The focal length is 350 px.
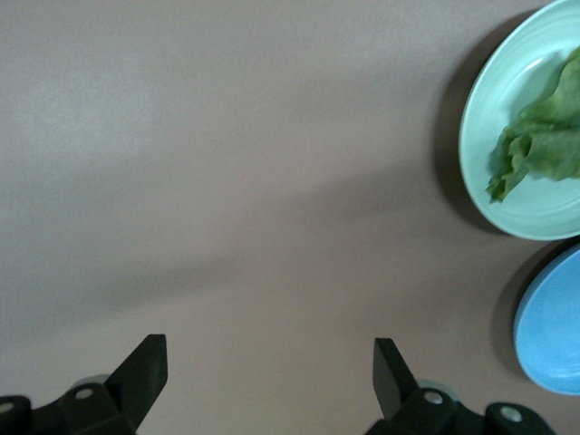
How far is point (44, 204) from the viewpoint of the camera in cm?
28.8

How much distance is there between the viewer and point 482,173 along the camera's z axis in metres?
0.310

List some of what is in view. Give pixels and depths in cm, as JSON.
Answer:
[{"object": "lettuce", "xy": [539, 146], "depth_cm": 28.9}]

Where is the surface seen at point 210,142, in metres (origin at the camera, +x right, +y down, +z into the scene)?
(-0.067, -0.064, 0.285)

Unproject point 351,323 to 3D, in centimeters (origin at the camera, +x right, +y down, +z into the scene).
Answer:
(5.9, 10.5, 35.7)

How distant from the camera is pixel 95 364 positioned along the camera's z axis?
1.129 feet

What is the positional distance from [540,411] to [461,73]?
1.362 feet

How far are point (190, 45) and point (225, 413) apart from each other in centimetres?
36.2

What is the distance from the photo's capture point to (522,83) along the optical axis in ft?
0.952

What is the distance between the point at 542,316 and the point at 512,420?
34.7cm

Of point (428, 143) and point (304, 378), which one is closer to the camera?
point (428, 143)

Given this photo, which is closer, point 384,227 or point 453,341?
point 384,227

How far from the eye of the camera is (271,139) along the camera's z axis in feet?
0.948

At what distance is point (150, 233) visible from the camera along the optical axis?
30.6 cm

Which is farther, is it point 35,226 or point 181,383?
point 181,383

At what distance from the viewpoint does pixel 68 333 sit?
1.081 ft

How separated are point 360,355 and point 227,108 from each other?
280mm

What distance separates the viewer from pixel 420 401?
10.3 centimetres
